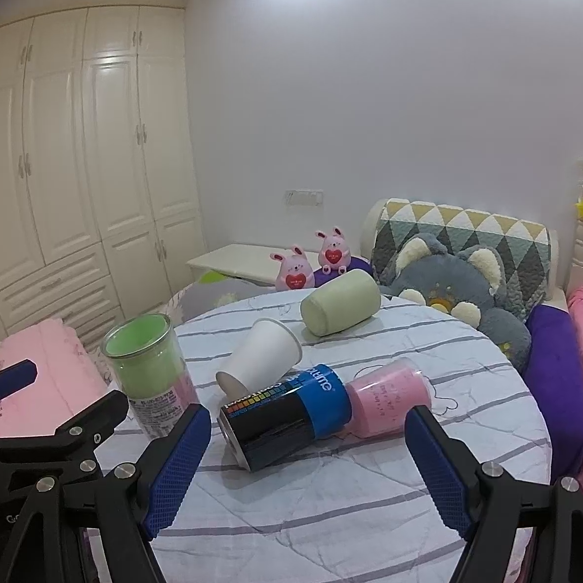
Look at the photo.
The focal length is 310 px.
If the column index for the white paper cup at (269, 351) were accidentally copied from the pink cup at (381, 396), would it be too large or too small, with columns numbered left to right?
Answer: too large
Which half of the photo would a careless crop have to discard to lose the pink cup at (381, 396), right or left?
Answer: right
